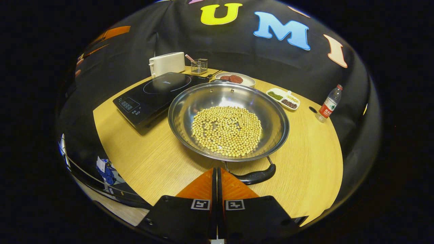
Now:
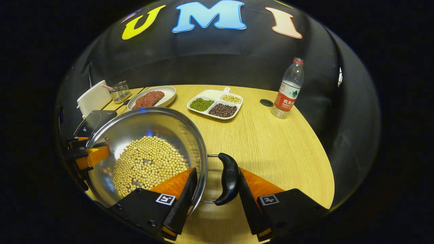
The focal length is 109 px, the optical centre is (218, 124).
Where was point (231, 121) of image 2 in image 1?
[294, 112]
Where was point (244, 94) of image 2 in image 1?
[300, 99]
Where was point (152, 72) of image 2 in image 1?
[229, 60]
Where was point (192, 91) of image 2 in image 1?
[262, 85]
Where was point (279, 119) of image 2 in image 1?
[319, 122]
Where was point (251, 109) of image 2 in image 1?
[304, 109]
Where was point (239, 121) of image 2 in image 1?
[298, 113]
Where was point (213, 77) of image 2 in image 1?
[279, 80]
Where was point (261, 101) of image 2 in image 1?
[309, 107]
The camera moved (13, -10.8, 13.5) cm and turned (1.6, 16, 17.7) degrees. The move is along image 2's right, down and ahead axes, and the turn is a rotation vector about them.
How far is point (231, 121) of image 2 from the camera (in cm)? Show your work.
Same point in image 1: (294, 112)
Lens distortion: too large to triangulate
Depth by eye ≈ 30.3 cm
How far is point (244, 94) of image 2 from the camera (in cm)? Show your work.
Same point in image 1: (300, 99)
Lens distortion: too large to triangulate
Depth by eye ≈ 45.1 cm
